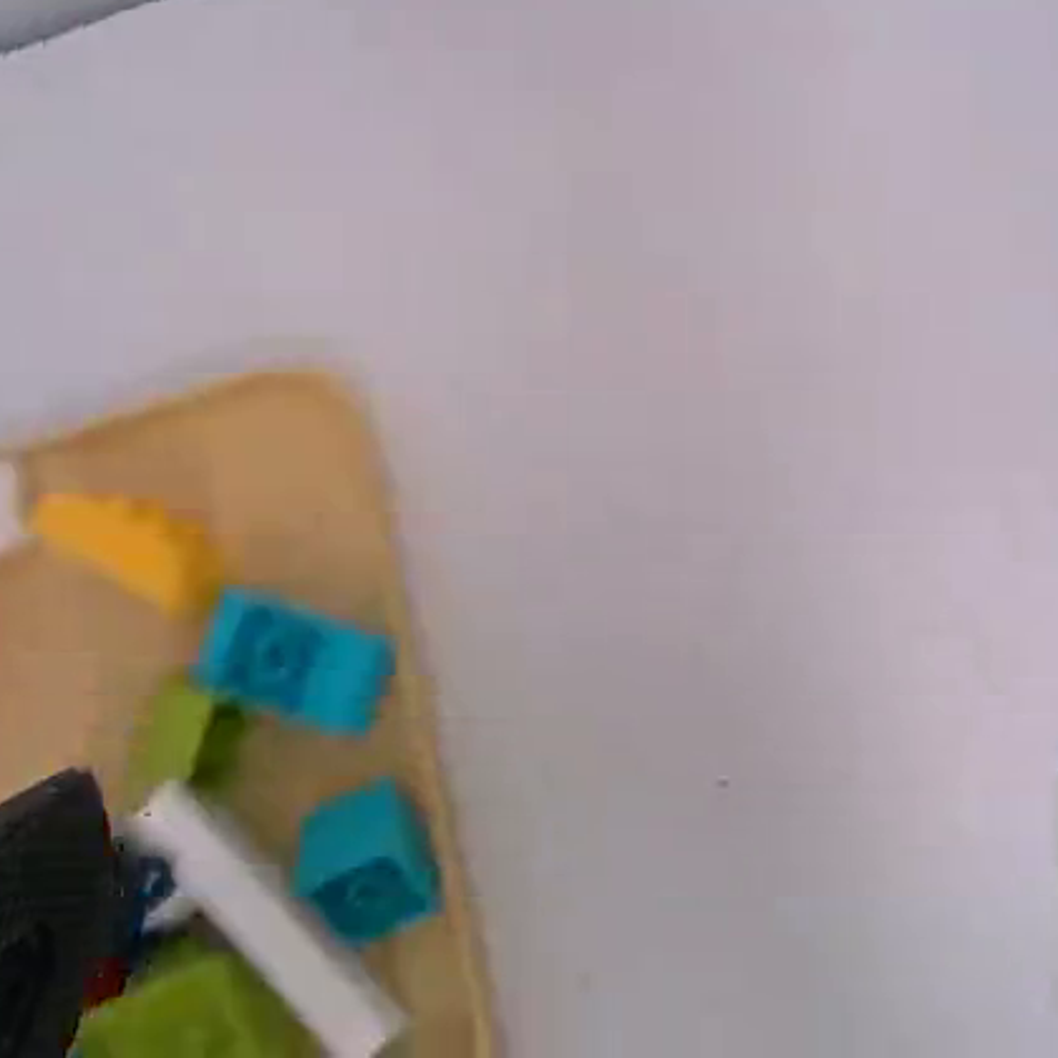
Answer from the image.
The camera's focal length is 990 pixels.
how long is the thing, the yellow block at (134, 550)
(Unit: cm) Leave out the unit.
6
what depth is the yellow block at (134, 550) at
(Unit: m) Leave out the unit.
0.31
